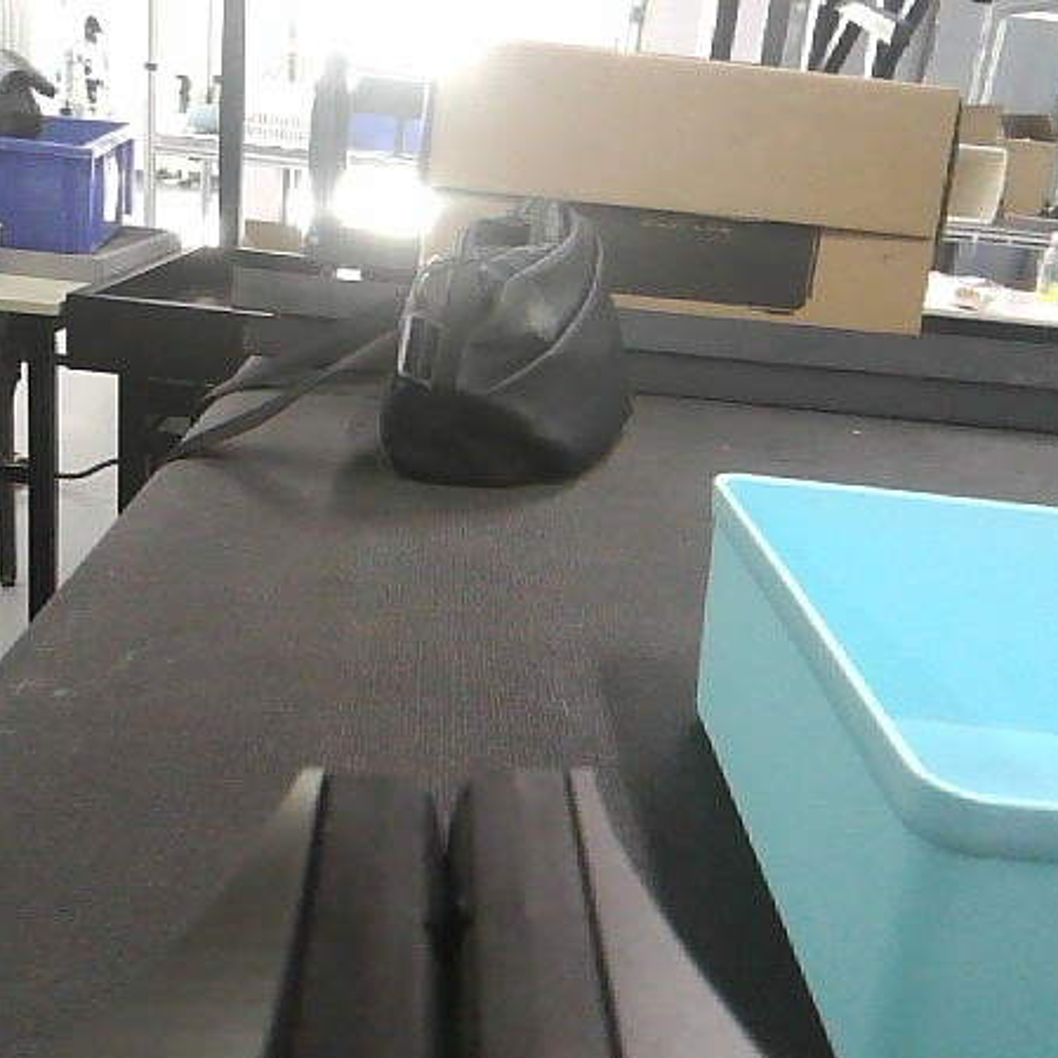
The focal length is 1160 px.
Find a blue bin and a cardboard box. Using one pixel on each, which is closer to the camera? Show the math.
Blue bin: pixel (950, 701), depth ≈ 49.9 cm
Cardboard box: pixel (809, 177), depth ≈ 108.7 cm
Compare the depths: 49.9 < 108.7
Closer to the camera: blue bin
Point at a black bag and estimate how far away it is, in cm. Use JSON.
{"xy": [505, 389], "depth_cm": 74.8}
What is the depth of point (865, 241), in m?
1.106
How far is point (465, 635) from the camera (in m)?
0.556
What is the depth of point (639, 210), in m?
1.097
